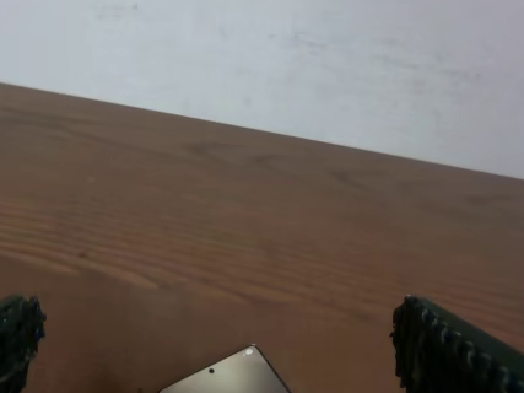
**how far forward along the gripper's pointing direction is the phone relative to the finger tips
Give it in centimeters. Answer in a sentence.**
Looking down the gripper's axis, the fingertips are behind the phone by 10.2 centimetres.

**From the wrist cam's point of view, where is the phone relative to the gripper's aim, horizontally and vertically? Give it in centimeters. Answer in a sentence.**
Depth aside, aligning with the phone needs a move of 1.5 centimetres to the right and 15.5 centimetres down.

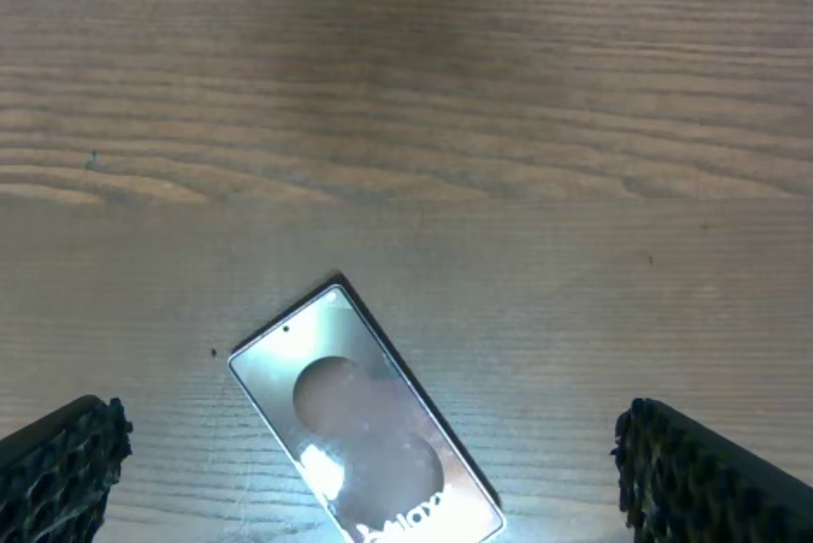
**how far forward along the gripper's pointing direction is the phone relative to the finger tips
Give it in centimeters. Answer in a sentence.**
Looking down the gripper's axis, the fingertips are behind the phone by 16.5 centimetres.

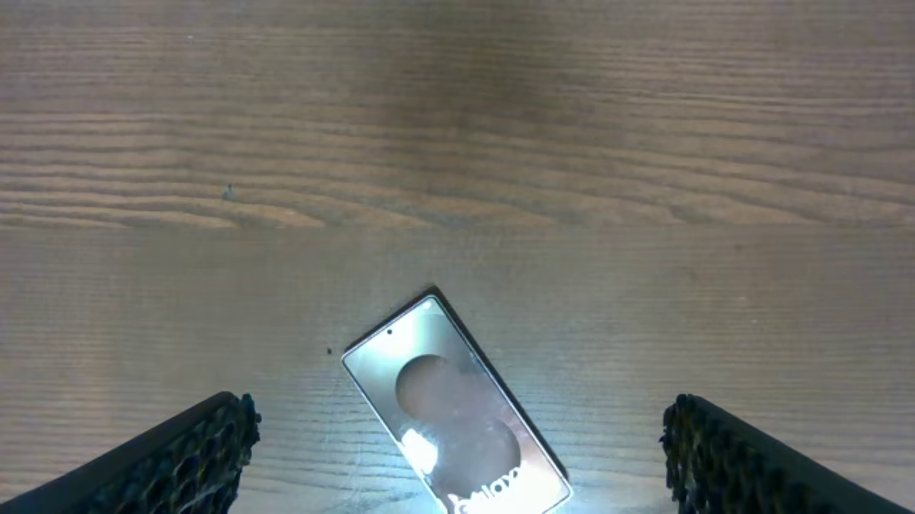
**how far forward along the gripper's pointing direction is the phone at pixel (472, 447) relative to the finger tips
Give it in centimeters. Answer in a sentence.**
Looking down the gripper's axis, the fingertips are behind the phone by 14.8 centimetres.

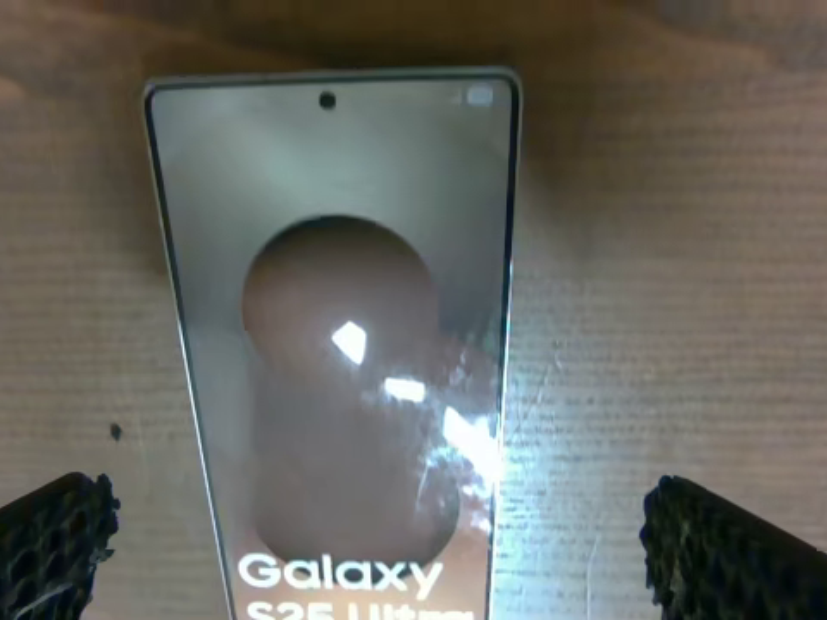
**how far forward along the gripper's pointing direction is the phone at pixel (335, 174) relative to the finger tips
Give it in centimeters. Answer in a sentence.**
Looking down the gripper's axis, the fingertips are behind the phone by 4.6 centimetres.

